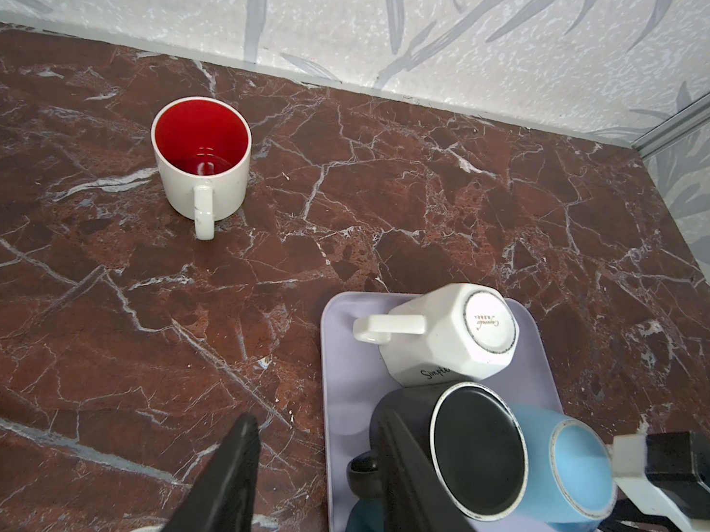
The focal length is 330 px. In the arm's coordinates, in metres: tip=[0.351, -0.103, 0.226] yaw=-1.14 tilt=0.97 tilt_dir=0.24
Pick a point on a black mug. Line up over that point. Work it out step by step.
Black mug: pixel (460, 420)
Going straight down, the gripper lands at: (246, 429)
Offset right in the image ≈ 0.141 m
Offset up in the image ≈ 0.003 m
Image right, in the arm's axes = (cos(yaw), sin(yaw)) = (cos(-1.14), sin(-1.14)) = (0.418, -0.909)
Image up, in the arm's axes = (-sin(yaw), cos(yaw)) = (0.909, 0.418)
Move = offset right × image right + offset up × image up = 0.141 × (0.418, -0.909) + 0.003 × (0.909, 0.418) = (0.062, -0.127) m
Target = tip + move = (0.351, -0.103) + (0.062, -0.127) = (0.413, -0.230) m
Distance to move = √(0.062² + (-0.127)²) = 0.141 m
Lined up before the move (within 0.02 m)? 0.141 ≥ 0.02, so no
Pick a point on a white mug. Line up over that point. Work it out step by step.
White mug: pixel (447, 336)
Going straight down, the gripper lands at: (246, 429)
Offset right in the image ≈ 0.138 m
Offset up in the image ≈ 0.058 m
Image right, in the arm's axes = (cos(yaw), sin(yaw)) = (cos(-1.14), sin(-1.14)) = (0.418, -0.909)
Image up, in the arm's axes = (-sin(yaw), cos(yaw)) = (0.909, 0.418)
Move = offset right × image right + offset up × image up = 0.138 × (0.418, -0.909) + 0.058 × (0.909, 0.418) = (0.110, -0.101) m
Target = tip + move = (0.351, -0.103) + (0.110, -0.101) = (0.461, -0.204) m
Distance to move = √(0.110² + (-0.101)²) = 0.149 m
Lined up before the move (within 0.02 m)? 0.149 ≥ 0.02, so no
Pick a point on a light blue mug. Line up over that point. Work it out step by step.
Light blue mug: pixel (569, 498)
Going straight down, the gripper lands at: (246, 429)
Offset right in the image ≈ 0.220 m
Offset up in the image ≈ -0.044 m
Image right, in the arm's axes = (cos(yaw), sin(yaw)) = (cos(-1.14), sin(-1.14)) = (0.418, -0.909)
Image up, in the arm's axes = (-sin(yaw), cos(yaw)) = (0.909, 0.418)
Move = offset right × image right + offset up × image up = 0.220 × (0.418, -0.909) + (-0.044) × (0.909, 0.418) = (0.052, -0.218) m
Target = tip + move = (0.351, -0.103) + (0.052, -0.218) = (0.403, -0.321) m
Distance to move = √(0.052² + (-0.218)²) = 0.224 m
Lined up before the move (within 0.02 m)? 0.224 ≥ 0.02, so no
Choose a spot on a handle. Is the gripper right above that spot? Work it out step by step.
Handle: pixel (373, 328)
Going straight down, the gripper lands at: (246, 429)
Offset right in the image ≈ 0.098 m
Offset up in the image ≈ 0.073 m
Image right, in the arm's axes = (cos(yaw), sin(yaw)) = (cos(-1.14), sin(-1.14)) = (0.418, -0.909)
Image up, in the arm's axes = (-sin(yaw), cos(yaw)) = (0.909, 0.418)
Move = offset right × image right + offset up × image up = 0.098 × (0.418, -0.909) + 0.073 × (0.909, 0.418) = (0.107, -0.059) m
Target = tip + move = (0.351, -0.103) + (0.107, -0.059) = (0.458, -0.162) m
Distance to move = √(0.107² + (-0.059)²) = 0.122 m
Lined up (within 0.02 m)? 0.122 ≥ 0.02, so no
